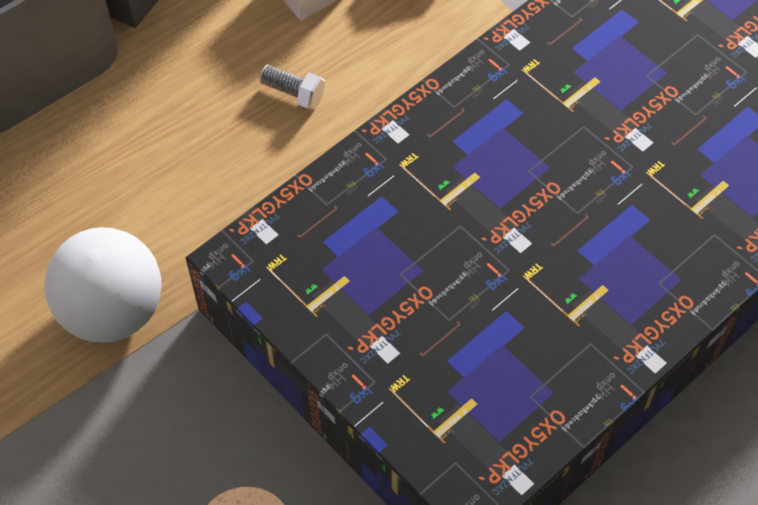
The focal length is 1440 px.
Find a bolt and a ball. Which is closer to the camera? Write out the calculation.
Bolt: at (294, 85), depth ≈ 79.5 cm
Ball: at (103, 285), depth ≈ 68.7 cm
Depths: 68.7 < 79.5
Closer: ball
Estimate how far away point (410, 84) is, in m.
0.811
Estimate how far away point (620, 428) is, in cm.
66.5
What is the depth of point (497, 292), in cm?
68.1
